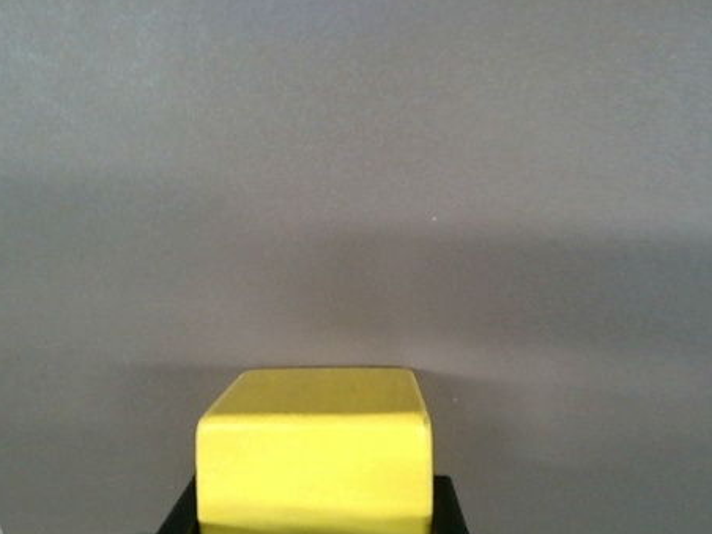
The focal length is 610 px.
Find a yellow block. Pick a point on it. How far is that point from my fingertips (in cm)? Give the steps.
Where the fingertips would meet: pixel (326, 509), depth ≈ 16.4 cm
Yellow block: pixel (311, 457), depth ≈ 13.4 cm
Forward = object depth - fingertip depth = 13.4 - 16.4 = -3.0 cm
Right of the fingertips ≈ -0.1 cm
Down from the fingertips ≈ -2.2 cm
Distance = sqrt(forward^2 + right^2 + down^2) = sqrt((-3.0)^2 + (-0.1)^2 + (-2.2)^2) = 3.7 cm
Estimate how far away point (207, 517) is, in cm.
13.2
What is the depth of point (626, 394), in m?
0.176
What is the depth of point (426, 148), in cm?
16.2
